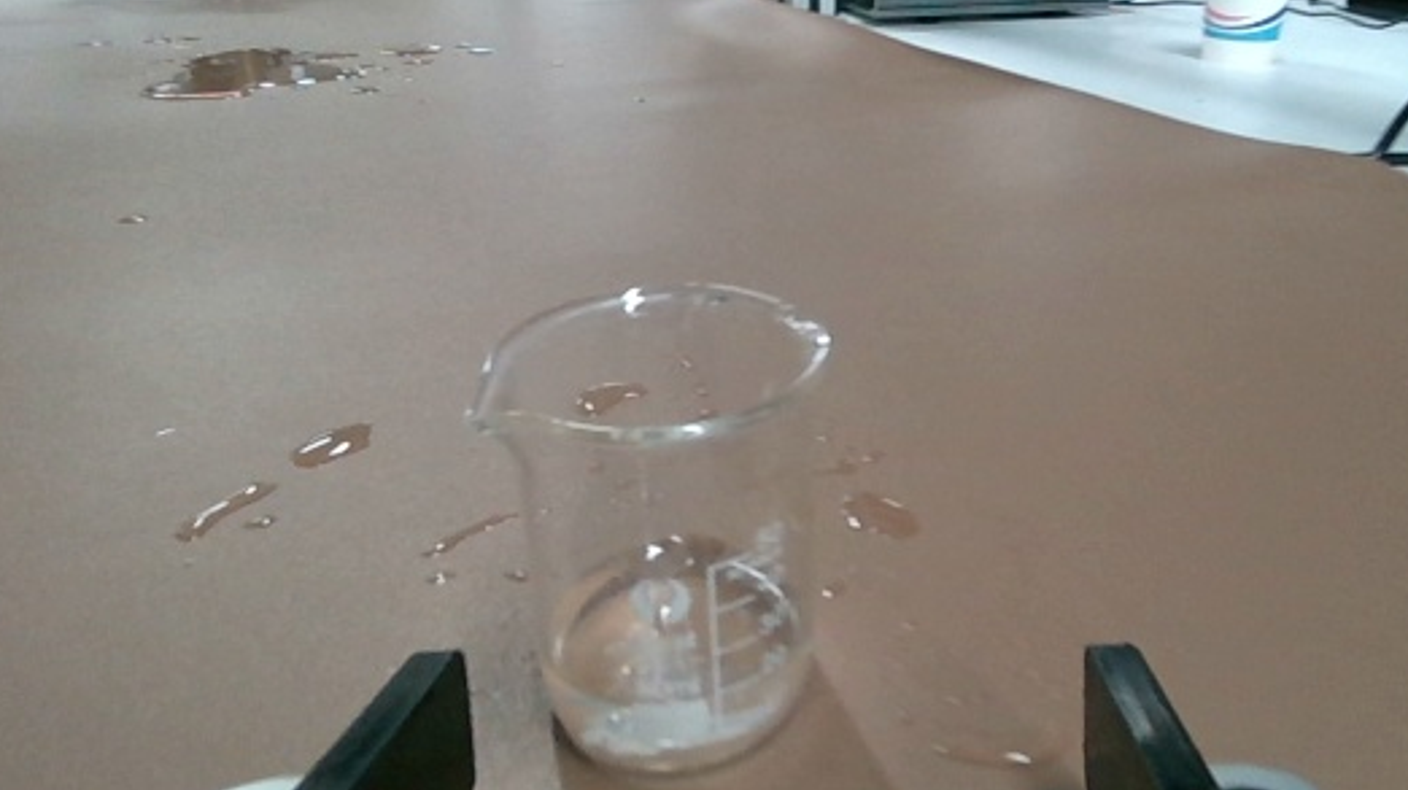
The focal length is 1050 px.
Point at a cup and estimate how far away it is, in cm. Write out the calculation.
Location: (656, 524)
Edge pixels: (625, 768), (657, 287)
Span in pixels = sqrt((657 - 625)**2 + (768 - 287)**2) = 482 px
Actual span ~ 7.7 cm
Distance from the camera = focal length * actual span / span in pixels = 1050 * 7.7 / 482 = 16.8 cm
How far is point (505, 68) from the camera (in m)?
0.676
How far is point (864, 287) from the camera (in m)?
0.339
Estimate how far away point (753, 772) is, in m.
0.161
